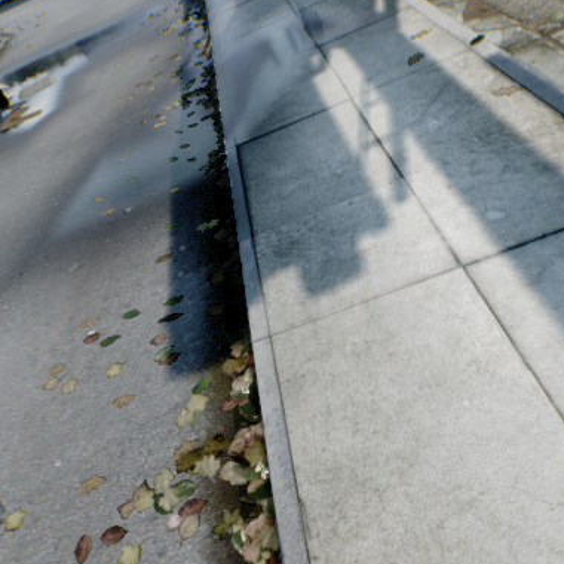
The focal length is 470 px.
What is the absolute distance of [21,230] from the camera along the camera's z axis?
636 cm

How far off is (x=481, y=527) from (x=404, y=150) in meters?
3.18

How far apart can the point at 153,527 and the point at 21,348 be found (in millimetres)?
2560

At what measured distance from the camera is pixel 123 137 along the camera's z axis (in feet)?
24.5

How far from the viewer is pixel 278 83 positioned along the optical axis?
629cm

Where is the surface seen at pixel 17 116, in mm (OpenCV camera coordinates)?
(-5406, -3329, 10494)

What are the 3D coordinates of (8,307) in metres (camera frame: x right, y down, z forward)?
(-2.82, 0.30, 5.10)

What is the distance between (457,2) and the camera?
20.1ft

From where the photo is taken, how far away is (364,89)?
532cm

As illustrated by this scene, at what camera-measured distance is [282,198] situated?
4361 mm

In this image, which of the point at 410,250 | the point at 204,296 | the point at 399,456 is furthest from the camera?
the point at 204,296

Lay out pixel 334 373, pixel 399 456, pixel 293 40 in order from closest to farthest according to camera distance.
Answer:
pixel 399 456
pixel 334 373
pixel 293 40

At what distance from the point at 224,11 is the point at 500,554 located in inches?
409

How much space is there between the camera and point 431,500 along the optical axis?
6.82ft

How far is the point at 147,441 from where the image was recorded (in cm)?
318

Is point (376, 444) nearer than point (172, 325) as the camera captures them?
Yes

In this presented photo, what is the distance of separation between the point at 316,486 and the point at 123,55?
36.3ft

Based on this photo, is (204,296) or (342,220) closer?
(342,220)

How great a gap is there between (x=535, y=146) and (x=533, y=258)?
1235 mm

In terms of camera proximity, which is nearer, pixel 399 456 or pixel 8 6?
pixel 399 456

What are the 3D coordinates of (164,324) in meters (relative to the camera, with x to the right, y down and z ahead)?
(-0.97, 0.37, 4.01)

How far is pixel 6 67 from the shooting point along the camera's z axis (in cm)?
1482

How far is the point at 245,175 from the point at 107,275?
1696 millimetres
